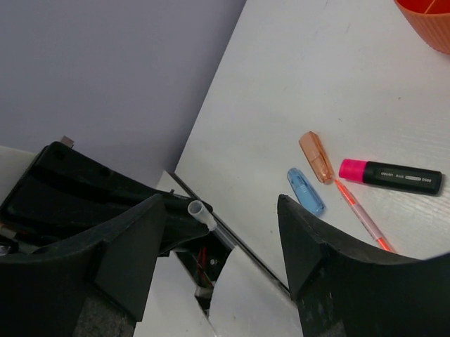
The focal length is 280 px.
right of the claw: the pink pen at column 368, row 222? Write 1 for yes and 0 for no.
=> 1
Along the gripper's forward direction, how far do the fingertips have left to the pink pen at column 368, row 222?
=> 0.071 m
